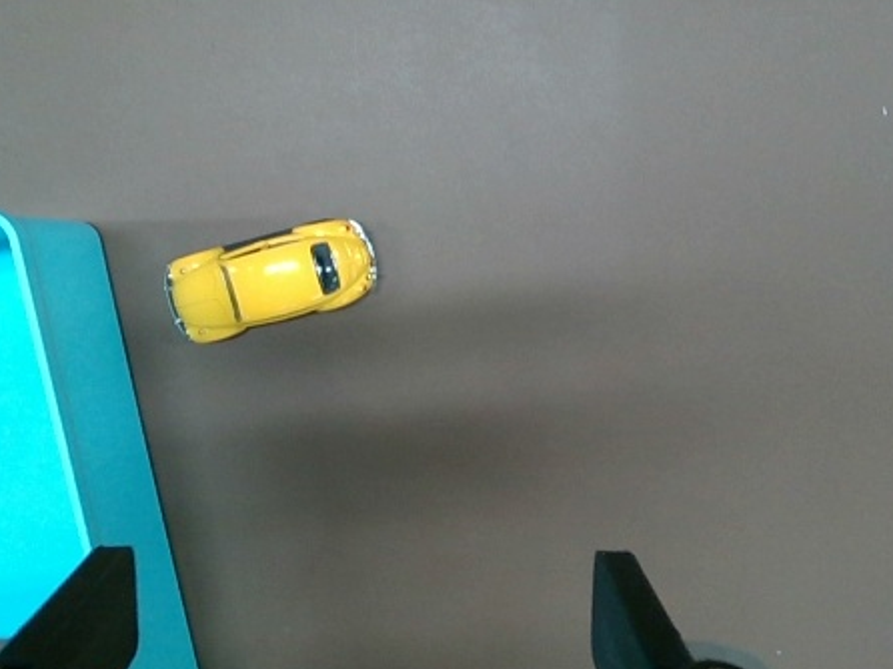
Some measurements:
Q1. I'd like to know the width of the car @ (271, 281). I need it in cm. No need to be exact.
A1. around 4 centimeters

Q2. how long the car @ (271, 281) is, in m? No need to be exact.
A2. around 0.11 meters

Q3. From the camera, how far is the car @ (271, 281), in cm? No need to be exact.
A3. around 39 centimeters

